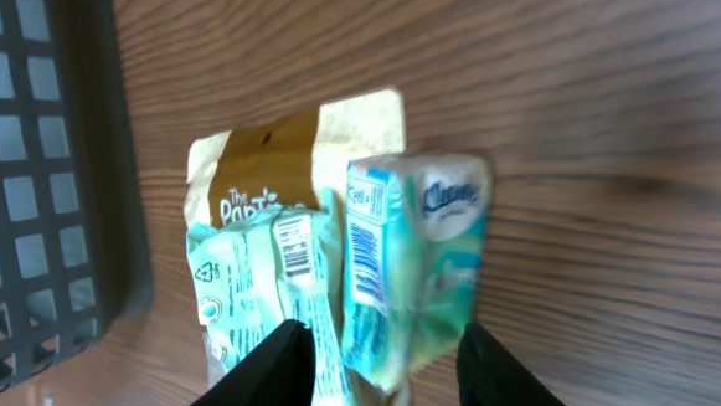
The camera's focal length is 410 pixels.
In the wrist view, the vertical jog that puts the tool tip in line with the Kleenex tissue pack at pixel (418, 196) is 2.2cm up.
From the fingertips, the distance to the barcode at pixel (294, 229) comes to 8.9cm.
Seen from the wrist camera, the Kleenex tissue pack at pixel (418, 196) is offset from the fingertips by 1.2cm right.
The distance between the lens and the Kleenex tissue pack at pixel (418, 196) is 11.6cm.
